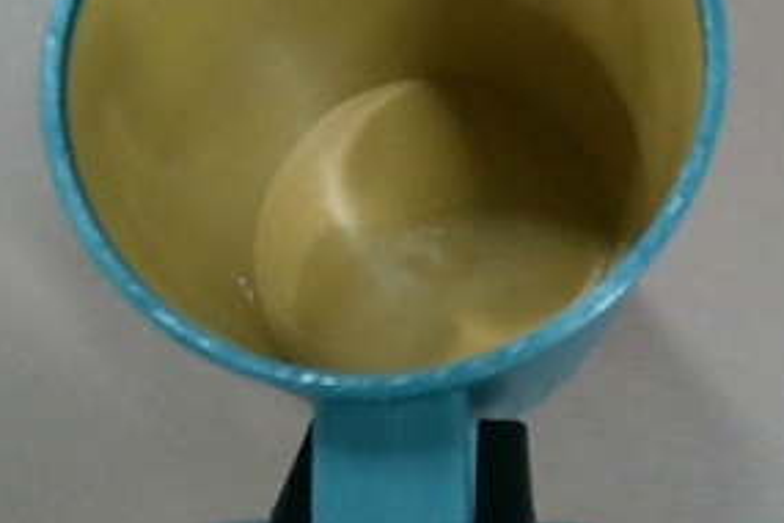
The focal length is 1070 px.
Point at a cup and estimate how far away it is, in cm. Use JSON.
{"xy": [383, 75], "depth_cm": 19.8}
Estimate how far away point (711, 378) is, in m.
0.240
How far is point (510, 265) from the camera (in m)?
0.193
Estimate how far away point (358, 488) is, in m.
0.122
